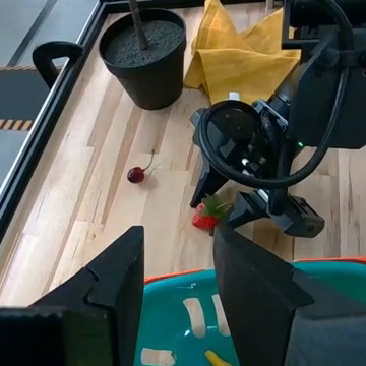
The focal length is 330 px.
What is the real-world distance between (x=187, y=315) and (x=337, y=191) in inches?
8.60

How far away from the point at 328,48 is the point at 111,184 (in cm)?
30.6

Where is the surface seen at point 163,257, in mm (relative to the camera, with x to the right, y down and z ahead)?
(-23, 86, 378)

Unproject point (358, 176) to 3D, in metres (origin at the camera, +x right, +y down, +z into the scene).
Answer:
(0.199, -0.007, 0.394)

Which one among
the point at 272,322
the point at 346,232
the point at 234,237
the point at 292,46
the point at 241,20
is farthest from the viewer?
the point at 241,20

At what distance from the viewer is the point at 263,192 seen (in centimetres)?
32.4

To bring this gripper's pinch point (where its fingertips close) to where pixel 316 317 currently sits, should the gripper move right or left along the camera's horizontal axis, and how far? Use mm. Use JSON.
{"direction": "right", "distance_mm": 21}

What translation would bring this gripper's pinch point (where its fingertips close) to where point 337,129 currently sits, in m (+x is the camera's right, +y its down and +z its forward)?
(0.101, -0.056, 0.119)

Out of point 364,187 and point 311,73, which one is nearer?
point 311,73

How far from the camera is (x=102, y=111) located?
1.696ft

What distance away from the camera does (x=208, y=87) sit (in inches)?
18.86

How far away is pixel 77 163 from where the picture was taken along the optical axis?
1.536ft

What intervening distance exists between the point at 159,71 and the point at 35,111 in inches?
63.73

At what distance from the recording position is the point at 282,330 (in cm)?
6.5

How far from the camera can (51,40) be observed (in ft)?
7.062

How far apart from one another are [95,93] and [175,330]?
0.391 m

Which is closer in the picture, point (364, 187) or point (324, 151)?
point (324, 151)

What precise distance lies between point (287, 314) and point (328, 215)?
0.342 m

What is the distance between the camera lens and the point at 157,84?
445 millimetres

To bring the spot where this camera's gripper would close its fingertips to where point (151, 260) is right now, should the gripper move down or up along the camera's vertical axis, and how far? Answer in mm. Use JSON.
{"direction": "down", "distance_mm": 69}

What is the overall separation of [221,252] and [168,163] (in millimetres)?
353

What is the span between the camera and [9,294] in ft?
1.245

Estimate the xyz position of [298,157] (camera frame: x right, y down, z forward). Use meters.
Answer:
(0.141, -0.032, 0.419)

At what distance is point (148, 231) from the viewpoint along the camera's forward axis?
39.7cm

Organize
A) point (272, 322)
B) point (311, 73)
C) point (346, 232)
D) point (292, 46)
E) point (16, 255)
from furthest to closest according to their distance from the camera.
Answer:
point (16, 255) → point (346, 232) → point (292, 46) → point (311, 73) → point (272, 322)

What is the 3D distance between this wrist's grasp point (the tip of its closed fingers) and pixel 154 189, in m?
0.319

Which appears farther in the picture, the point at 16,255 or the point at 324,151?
the point at 16,255
